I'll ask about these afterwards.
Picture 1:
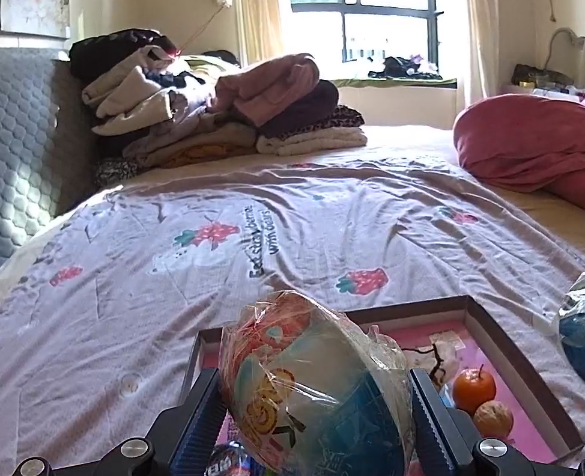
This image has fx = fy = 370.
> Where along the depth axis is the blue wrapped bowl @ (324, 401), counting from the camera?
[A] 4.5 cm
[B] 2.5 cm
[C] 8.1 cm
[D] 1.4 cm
C
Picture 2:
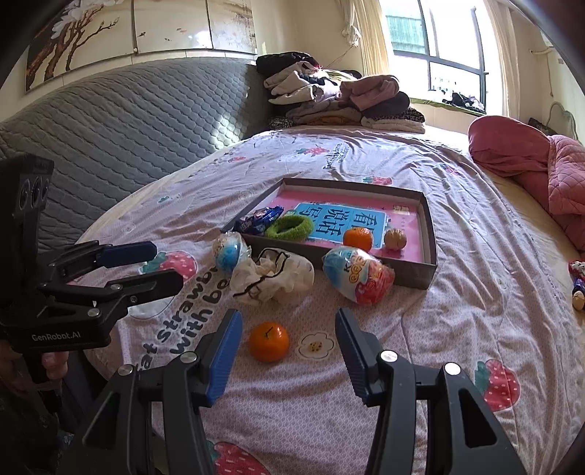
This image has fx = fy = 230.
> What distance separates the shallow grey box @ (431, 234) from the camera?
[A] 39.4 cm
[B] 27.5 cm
B
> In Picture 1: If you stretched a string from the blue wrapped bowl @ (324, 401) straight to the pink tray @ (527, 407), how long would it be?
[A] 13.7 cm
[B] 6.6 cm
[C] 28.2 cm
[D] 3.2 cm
C
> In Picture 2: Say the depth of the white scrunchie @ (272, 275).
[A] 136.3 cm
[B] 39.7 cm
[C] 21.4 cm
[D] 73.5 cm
C
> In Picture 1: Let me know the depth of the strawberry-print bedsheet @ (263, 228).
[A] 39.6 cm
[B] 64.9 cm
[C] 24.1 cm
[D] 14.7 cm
B
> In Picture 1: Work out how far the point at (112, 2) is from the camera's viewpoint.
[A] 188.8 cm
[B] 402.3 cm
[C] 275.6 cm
A
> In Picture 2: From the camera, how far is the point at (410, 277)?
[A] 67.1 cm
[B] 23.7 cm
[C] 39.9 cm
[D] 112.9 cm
B
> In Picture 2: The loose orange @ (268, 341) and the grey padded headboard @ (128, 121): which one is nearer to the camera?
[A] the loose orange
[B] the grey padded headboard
A
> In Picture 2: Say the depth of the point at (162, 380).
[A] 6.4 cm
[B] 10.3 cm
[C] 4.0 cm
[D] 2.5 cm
A
